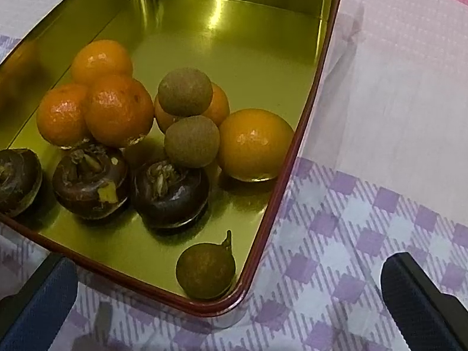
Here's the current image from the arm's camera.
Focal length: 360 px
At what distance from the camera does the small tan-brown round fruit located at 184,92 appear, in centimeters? 16
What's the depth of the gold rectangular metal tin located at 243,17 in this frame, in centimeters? 27
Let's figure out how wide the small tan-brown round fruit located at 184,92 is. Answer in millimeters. 25
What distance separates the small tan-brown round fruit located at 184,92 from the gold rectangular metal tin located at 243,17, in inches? 5
